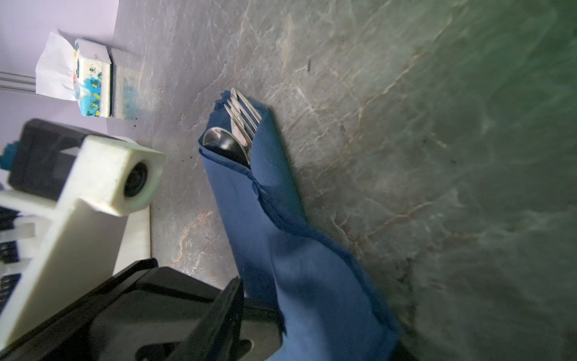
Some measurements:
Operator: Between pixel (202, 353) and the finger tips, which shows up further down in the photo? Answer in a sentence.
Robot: Pixel (202, 353) is further down in the photo.
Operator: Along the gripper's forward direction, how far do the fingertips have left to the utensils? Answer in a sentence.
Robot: Along the tool axis, the utensils sit beyond the tool tip by 75 mm.
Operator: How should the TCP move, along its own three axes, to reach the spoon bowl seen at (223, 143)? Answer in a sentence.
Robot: In gripper coordinates, the offset from the fingertips to the spoon bowl is 45 mm left, 42 mm up and 72 mm forward.
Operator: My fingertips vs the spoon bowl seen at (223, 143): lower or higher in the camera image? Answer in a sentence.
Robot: In the camera image, the fingertips appear lower than the spoon bowl seen at (223, 143).
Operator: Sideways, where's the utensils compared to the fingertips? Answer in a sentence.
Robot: In the left-right direction, the utensils are displaced from the claw by 31 mm left.
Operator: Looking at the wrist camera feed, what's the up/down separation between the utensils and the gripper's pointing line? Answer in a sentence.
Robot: To bring the jaws onto the utensils vertically in the wrist view, the gripper should travel 54 mm up.
